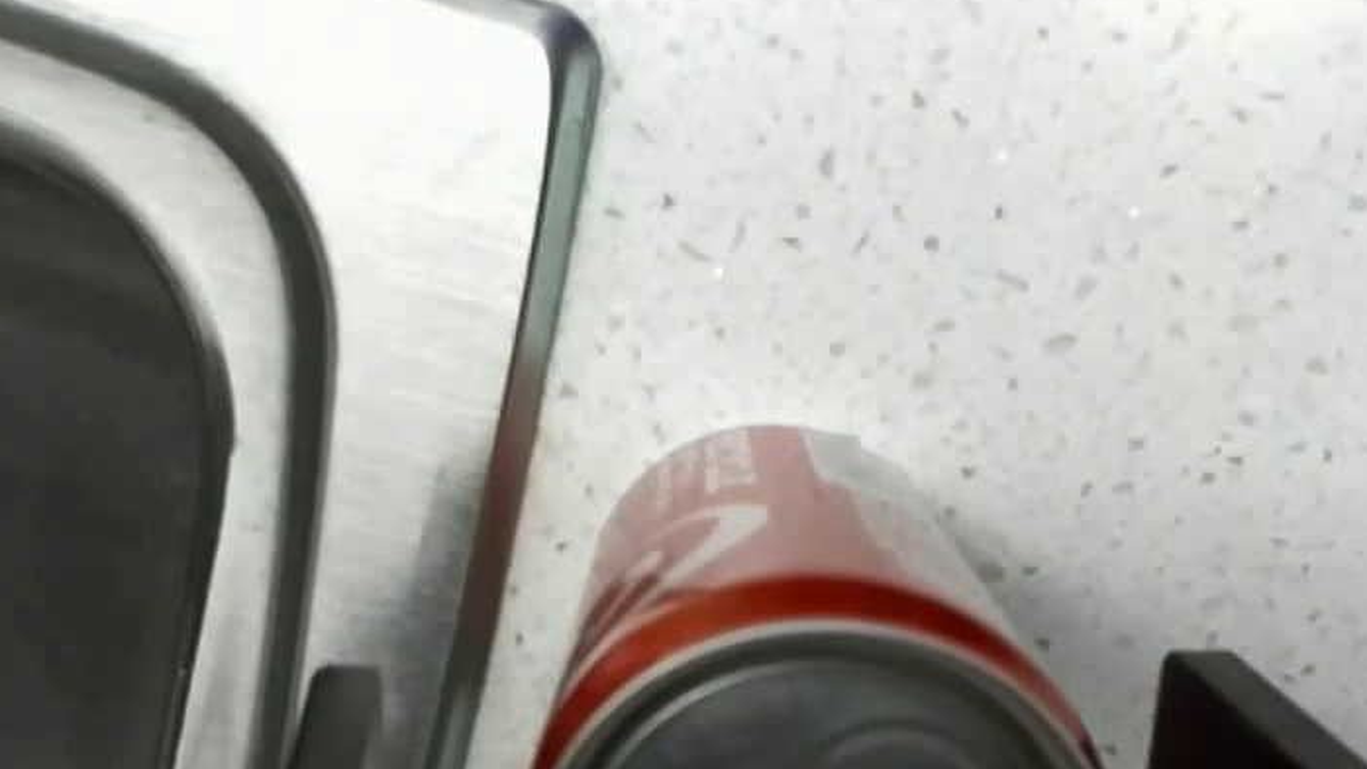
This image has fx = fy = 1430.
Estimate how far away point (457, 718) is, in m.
0.24
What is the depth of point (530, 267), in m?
0.22
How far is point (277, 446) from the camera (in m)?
0.24
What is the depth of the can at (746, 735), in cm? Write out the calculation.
True size: about 5.0 cm
Endpoints: (536, 754), (1072, 707)
Apparent size = sqrt((1072 - 536)^2 + (754 - 707)^2) = 538 px
Depth = focal length * true size / apparent size = 1430 * 5.0 / 538 = 13.3 cm
